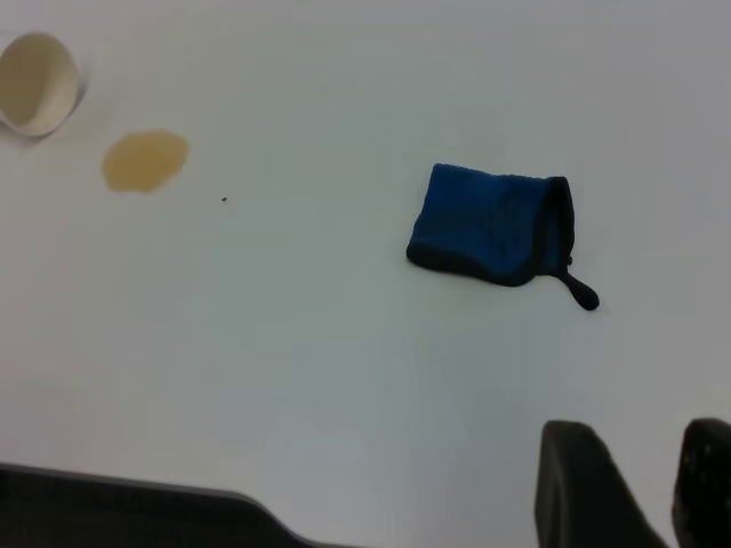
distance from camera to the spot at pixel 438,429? Its depth is about 489 millimetres.
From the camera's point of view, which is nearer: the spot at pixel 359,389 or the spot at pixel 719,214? The closer one is the spot at pixel 359,389.
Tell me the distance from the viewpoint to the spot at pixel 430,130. 642 millimetres from the camera.
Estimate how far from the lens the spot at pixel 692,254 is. 569 millimetres or so.
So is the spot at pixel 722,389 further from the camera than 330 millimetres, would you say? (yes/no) yes
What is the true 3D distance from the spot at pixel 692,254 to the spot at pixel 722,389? Roughly 119 millimetres in a straight line.
